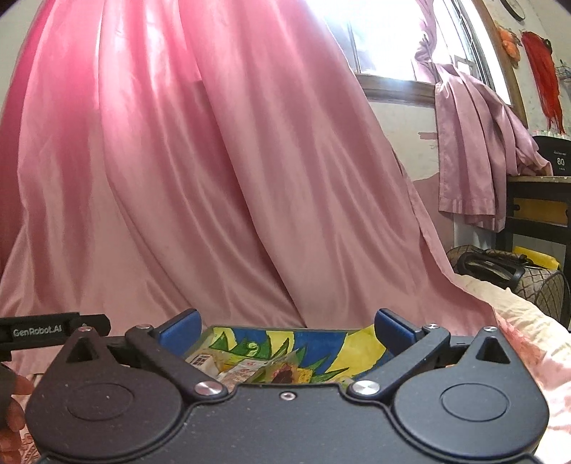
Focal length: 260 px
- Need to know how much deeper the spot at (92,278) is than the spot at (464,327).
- by 15.6 centimeters
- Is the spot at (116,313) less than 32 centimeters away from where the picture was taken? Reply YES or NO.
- NO
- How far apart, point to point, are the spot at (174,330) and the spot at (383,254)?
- I get 48.2 centimeters.
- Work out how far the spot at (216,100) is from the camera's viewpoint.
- The depth is 48.4 centimeters.
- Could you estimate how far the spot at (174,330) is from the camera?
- Somewhere near 9.9 centimeters.
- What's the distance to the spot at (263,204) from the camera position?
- The depth is 50.3 centimeters.
